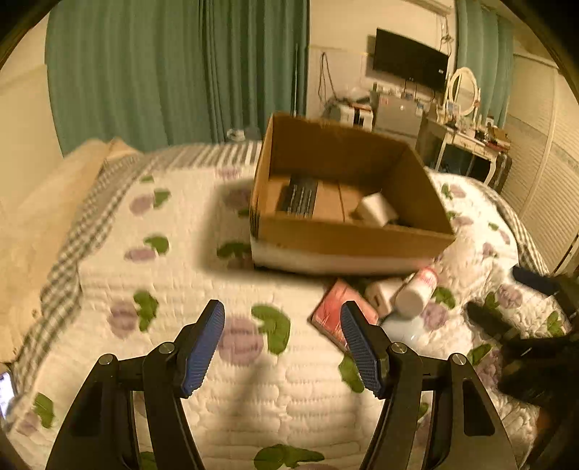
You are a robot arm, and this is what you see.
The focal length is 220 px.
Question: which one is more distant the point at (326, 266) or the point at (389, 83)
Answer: point at (389, 83)

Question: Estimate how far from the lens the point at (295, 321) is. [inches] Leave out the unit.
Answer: 7.5

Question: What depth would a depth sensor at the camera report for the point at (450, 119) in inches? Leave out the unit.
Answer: 50.0

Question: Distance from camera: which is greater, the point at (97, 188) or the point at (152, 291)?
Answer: point at (97, 188)

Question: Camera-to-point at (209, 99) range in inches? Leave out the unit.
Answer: 66.2

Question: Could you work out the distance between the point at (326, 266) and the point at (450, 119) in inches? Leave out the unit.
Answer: 82.9

